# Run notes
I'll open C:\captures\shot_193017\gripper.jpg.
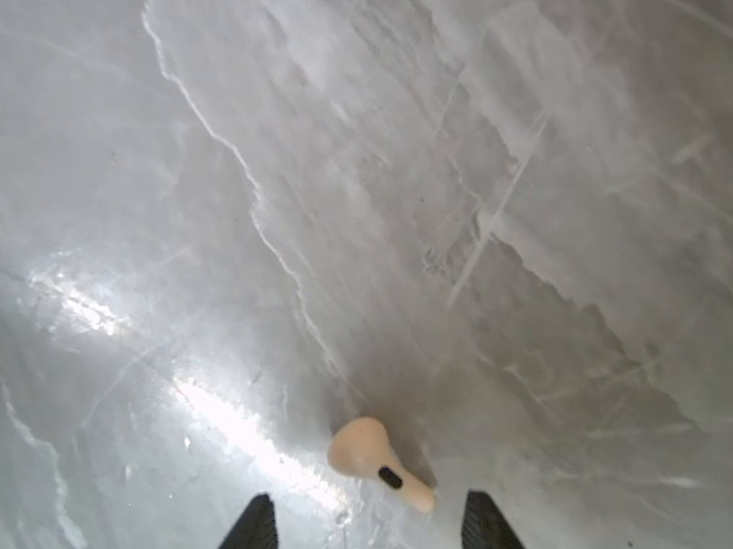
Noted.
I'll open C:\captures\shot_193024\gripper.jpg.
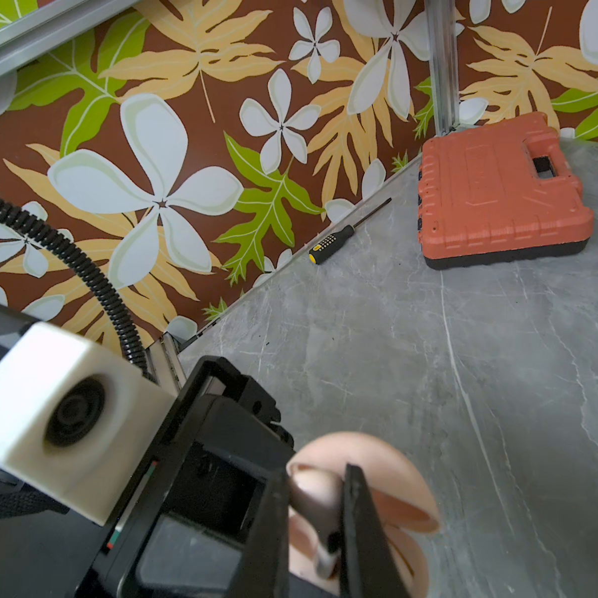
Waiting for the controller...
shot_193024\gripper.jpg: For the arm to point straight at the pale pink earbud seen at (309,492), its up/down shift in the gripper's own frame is 0.4 cm down.
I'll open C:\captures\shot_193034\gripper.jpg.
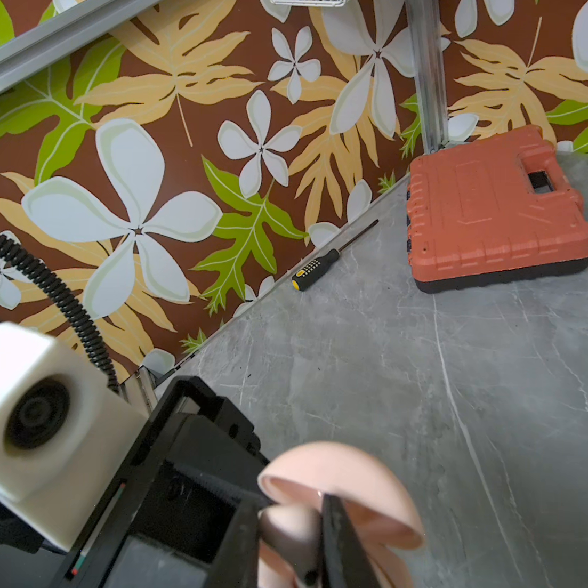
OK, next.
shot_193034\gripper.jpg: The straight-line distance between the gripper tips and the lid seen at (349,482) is 2.0 cm.
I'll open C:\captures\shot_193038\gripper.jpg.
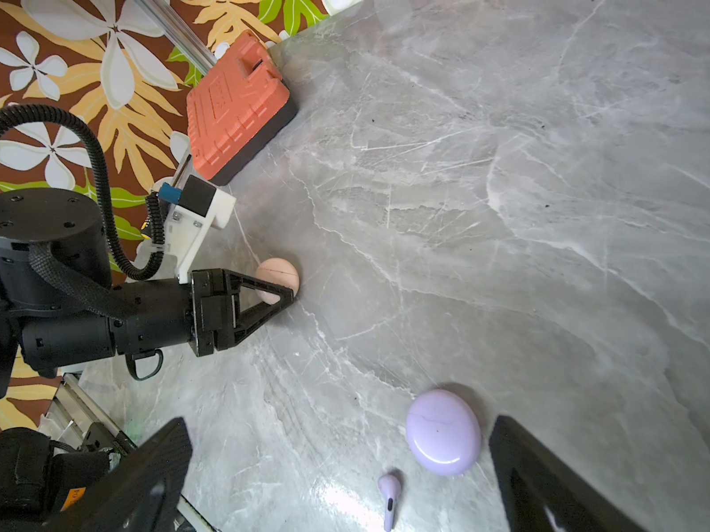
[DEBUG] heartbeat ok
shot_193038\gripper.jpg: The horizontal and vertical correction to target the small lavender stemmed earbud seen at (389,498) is 3.7 cm right and 14.1 cm down.
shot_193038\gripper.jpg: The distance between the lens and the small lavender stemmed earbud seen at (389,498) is 20.9 cm.
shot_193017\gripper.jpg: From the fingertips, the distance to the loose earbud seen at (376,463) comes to 2.4 cm.
